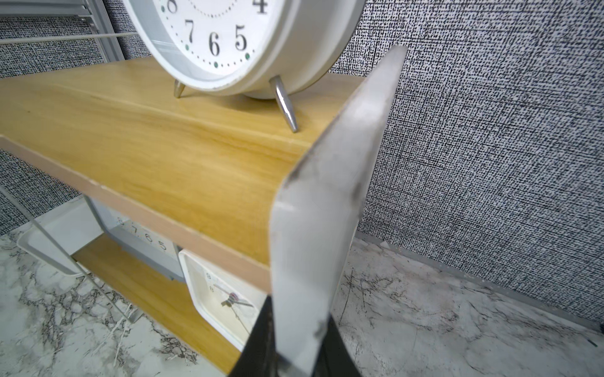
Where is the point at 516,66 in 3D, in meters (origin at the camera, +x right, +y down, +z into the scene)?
(0.289, -0.141, 0.274)

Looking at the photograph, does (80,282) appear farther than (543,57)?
Yes

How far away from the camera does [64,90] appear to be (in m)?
0.166

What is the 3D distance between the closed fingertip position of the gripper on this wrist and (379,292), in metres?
0.354

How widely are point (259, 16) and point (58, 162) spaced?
0.115 m

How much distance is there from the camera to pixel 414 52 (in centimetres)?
31.5

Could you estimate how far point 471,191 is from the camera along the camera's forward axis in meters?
0.370

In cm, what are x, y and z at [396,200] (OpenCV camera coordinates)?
(21.5, 3.5, 44.4)

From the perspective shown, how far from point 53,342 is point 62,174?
408 millimetres

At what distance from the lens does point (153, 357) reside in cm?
31.0

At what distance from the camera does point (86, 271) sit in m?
0.410

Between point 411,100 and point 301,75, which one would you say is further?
point 411,100

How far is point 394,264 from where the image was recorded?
1.396 feet

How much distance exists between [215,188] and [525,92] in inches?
16.14

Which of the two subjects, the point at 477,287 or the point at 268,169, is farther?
the point at 477,287

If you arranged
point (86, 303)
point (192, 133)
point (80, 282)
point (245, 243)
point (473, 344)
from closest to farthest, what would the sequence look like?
point (245, 243) → point (192, 133) → point (473, 344) → point (86, 303) → point (80, 282)

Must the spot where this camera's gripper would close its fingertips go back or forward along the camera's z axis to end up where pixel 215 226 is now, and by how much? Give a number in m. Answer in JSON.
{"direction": "back", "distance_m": 0.021}

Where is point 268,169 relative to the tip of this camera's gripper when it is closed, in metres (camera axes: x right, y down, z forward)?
(-0.012, -0.056, -0.003)

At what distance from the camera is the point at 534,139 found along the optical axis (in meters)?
0.299

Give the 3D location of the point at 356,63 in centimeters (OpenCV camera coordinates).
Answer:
(10.5, -19.0, 36.0)

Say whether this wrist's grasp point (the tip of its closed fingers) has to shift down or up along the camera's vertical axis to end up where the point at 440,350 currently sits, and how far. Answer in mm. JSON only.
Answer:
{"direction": "down", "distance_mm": 185}

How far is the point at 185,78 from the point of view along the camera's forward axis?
0.358 ft

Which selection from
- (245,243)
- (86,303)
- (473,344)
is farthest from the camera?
(86,303)

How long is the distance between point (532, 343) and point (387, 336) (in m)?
0.220

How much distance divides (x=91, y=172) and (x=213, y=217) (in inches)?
2.63

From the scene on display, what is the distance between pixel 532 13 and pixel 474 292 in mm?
398

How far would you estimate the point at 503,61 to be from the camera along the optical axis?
27.7 centimetres
